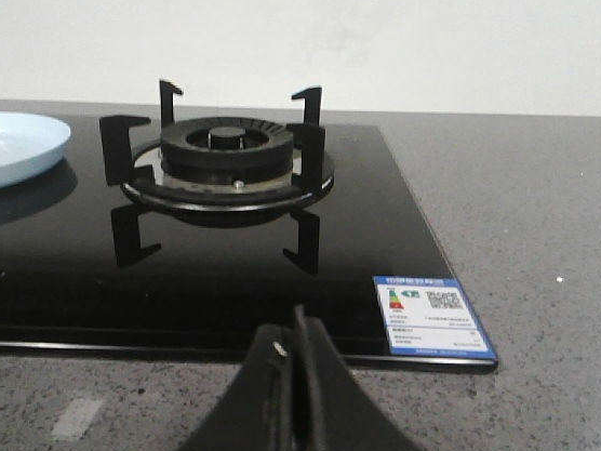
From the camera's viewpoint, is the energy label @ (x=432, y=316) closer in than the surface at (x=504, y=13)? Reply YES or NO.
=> YES
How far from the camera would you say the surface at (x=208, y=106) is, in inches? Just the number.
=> 27.8
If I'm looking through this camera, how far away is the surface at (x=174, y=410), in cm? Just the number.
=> 21.1
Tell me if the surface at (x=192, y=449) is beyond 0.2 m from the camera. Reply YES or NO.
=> NO
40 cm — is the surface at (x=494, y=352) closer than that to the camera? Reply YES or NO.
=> YES
